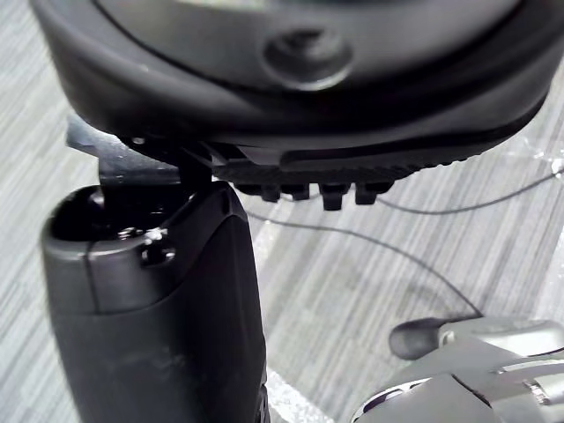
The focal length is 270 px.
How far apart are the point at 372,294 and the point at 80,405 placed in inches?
23.18

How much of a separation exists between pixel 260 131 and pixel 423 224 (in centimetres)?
62.5

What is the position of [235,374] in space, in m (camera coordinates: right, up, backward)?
(-0.012, -0.036, -0.061)

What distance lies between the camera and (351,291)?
1.919 feet

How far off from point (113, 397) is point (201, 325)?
0.060 ft

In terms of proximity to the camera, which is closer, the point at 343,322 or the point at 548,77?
the point at 548,77

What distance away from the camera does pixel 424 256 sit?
57.5cm

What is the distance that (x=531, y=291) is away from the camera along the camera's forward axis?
525mm

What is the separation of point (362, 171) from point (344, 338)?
0.58 meters

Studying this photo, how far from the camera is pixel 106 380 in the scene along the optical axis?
0.151ft

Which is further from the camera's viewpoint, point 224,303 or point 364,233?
point 364,233

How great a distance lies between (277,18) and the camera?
0.04 meters

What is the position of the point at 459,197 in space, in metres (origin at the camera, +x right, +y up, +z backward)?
(0.383, 0.040, -0.592)

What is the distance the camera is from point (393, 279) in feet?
1.89

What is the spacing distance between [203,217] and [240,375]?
0.128 feet

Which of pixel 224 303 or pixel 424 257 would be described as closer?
pixel 224 303

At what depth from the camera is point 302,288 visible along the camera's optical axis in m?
0.60

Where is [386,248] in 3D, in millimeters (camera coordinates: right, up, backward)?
(221, -74, -593)

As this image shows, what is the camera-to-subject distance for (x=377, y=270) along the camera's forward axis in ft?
1.92

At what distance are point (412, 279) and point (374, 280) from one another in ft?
0.26

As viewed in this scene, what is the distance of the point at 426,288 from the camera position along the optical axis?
1.829ft
